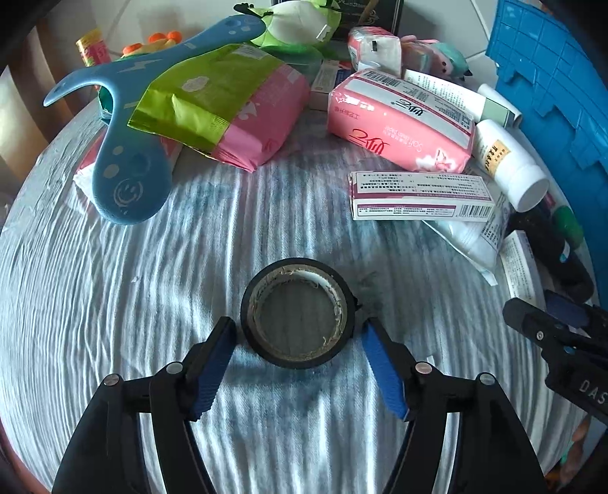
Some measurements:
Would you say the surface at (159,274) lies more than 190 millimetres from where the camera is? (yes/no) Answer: no
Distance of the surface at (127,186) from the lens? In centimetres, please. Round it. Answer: 10 centimetres
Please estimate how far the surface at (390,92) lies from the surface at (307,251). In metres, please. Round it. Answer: 0.14 metres
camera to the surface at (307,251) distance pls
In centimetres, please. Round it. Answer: 14 centimetres
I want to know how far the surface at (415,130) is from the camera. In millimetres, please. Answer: 132 millimetres
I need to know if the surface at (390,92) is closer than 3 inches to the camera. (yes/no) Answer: no
